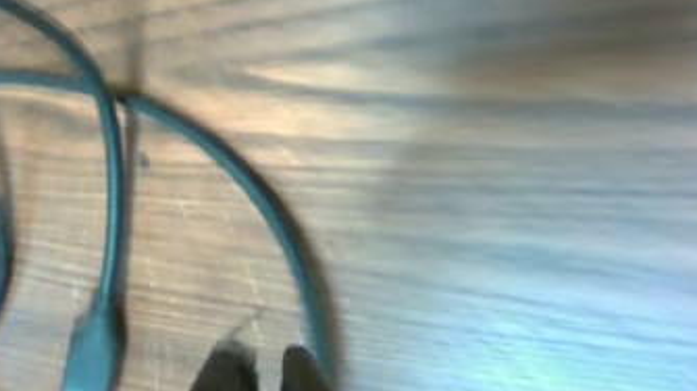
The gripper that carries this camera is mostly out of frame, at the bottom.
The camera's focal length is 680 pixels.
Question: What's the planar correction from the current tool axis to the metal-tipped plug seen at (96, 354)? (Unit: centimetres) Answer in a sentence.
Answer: You'd move 5 cm to the left and 6 cm down.

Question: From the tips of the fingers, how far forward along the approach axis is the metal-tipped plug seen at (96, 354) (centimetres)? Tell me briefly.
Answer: Roughly 7 cm.

